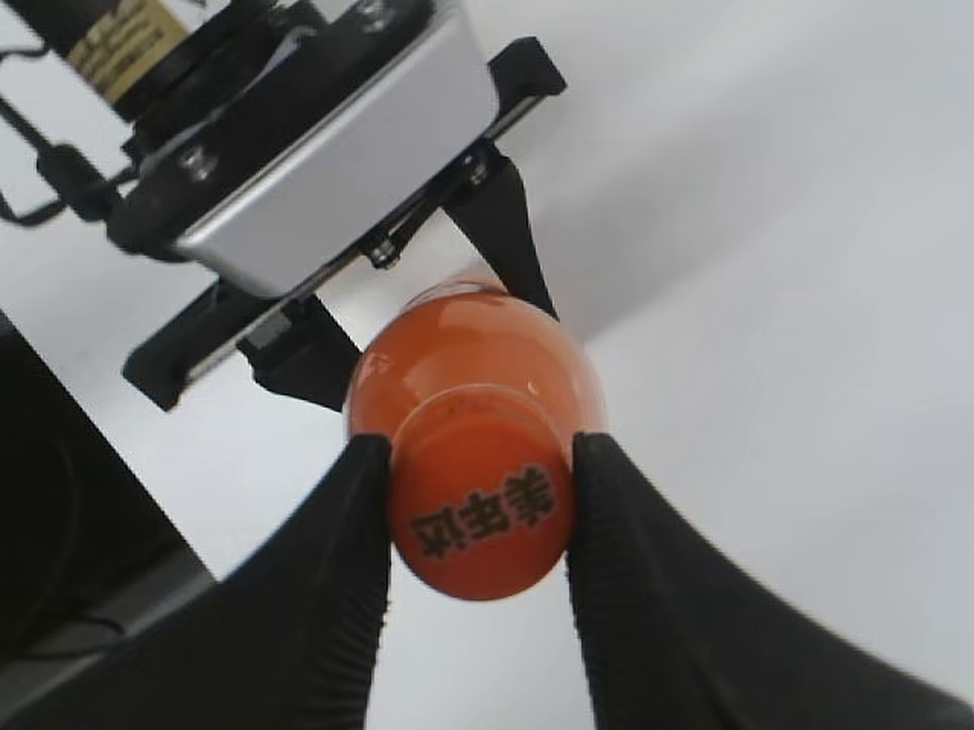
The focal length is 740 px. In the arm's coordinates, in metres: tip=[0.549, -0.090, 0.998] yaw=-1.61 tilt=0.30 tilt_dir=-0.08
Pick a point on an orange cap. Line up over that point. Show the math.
Orange cap: pixel (480, 517)
Where the gripper would land: (483, 493)
Gap right in the image ≈ 0.000 m
Gap up in the image ≈ -0.001 m
Image right, in the arm's axes = (cos(yaw), sin(yaw)) = (cos(-1.61), sin(-1.61)) = (-0.039, -0.999)
Image up, in the arm's axes = (-sin(yaw), cos(yaw)) = (0.999, -0.039)
Move = gap right × image right + gap up × image up = 0.000 × (-0.039, -0.999) + (-0.001) × (0.999, -0.039) = (-0.001, 0.000) m
Goal = tip + move = (0.549, -0.090) + (-0.001, 0.000) = (0.548, -0.090) m
Length of the move = √((-0.001)² + 0.000²) = 0.001 m
Already lined up (within 0.02 m)? 0.001 < 0.02, so yes
